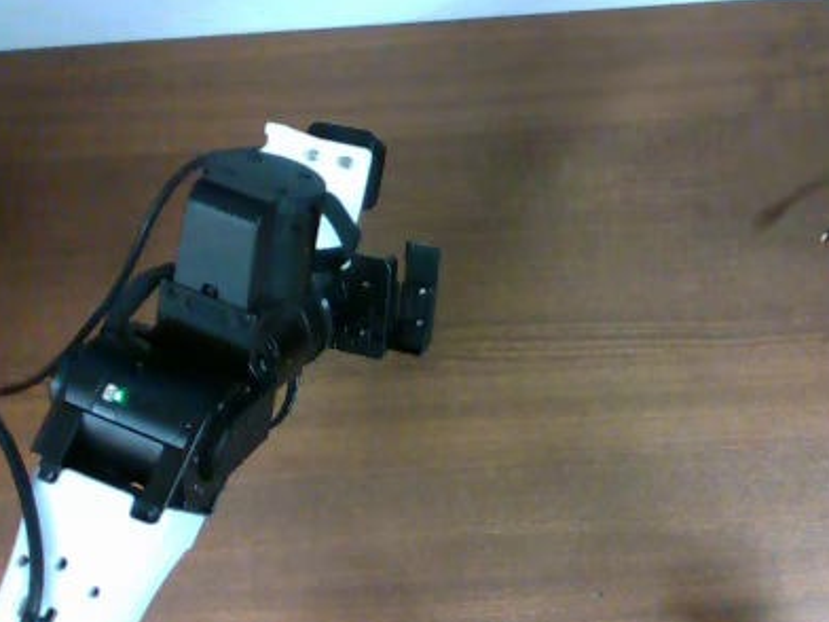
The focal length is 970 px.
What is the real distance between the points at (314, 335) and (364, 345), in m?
0.060
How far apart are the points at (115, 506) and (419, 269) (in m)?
0.238
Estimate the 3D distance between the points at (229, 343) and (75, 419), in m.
0.076
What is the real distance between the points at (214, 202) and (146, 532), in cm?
14.3
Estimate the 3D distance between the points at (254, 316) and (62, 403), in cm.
8.9
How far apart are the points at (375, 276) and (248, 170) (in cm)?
12.1
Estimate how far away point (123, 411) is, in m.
0.410
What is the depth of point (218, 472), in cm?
42.3
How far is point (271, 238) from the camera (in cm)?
44.1
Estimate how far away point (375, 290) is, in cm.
55.8
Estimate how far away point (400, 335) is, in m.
0.588
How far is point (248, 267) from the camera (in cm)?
42.9
